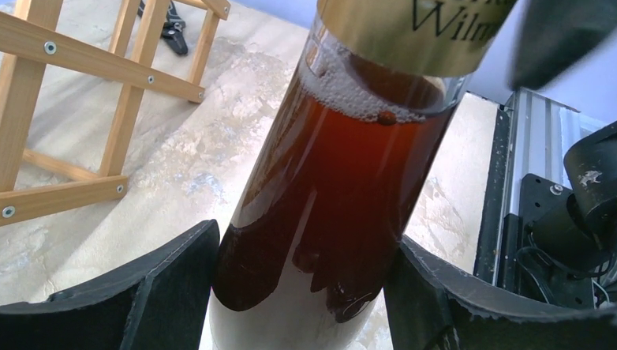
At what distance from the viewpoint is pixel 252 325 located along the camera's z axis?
4.67 inches

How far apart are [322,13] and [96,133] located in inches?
14.67

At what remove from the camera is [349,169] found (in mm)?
87

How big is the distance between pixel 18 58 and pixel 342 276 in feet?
0.729

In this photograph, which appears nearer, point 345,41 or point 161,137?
point 345,41

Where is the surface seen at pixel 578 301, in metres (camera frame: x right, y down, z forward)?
(0.257, 0.120, 0.315)

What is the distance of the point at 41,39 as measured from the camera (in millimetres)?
199

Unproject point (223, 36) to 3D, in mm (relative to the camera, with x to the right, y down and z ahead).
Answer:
(-130, -211, 520)

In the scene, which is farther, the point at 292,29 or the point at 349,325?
the point at 292,29

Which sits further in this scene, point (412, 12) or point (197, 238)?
point (197, 238)

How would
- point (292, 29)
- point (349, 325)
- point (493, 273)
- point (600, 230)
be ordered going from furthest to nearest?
point (292, 29), point (493, 273), point (600, 230), point (349, 325)

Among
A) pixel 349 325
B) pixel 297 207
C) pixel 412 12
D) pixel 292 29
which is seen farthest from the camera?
pixel 292 29

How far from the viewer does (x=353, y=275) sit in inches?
4.16

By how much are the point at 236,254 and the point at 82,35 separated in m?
0.511

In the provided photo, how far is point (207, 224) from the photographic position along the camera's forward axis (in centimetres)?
13.7

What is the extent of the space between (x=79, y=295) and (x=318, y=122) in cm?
6.6

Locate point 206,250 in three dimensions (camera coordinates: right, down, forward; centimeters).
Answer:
(-3.7, 2.8, 12.5)

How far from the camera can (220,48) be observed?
499 millimetres

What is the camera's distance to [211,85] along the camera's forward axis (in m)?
0.445

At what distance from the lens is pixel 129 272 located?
0.091 meters

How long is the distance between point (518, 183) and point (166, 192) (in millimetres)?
406

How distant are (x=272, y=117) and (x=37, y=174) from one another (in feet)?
0.808

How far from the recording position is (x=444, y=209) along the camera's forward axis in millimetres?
373
